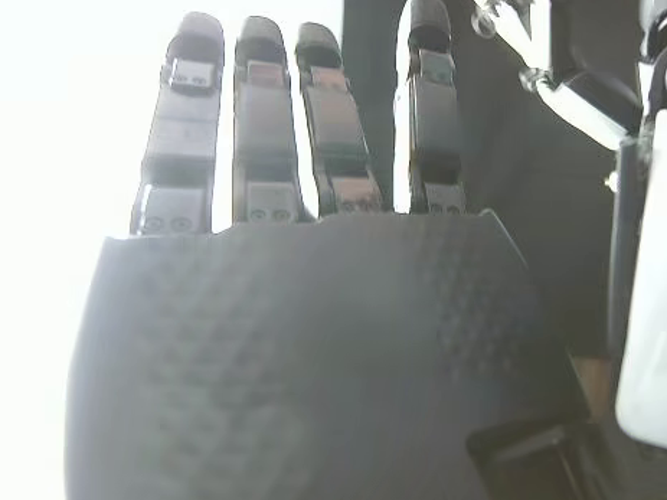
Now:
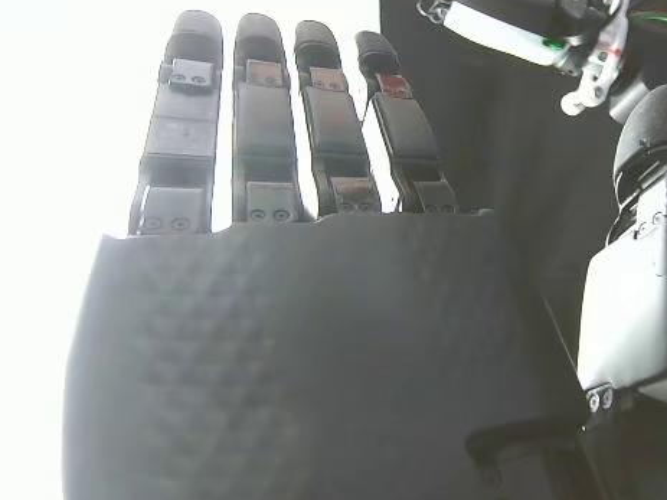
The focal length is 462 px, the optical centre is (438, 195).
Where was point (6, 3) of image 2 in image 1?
out of view
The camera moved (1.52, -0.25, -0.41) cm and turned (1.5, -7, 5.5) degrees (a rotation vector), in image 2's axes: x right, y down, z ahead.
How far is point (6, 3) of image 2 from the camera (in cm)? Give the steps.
Same point in image 1: out of view, so can't triangulate
Depth ≈ 33.3 cm
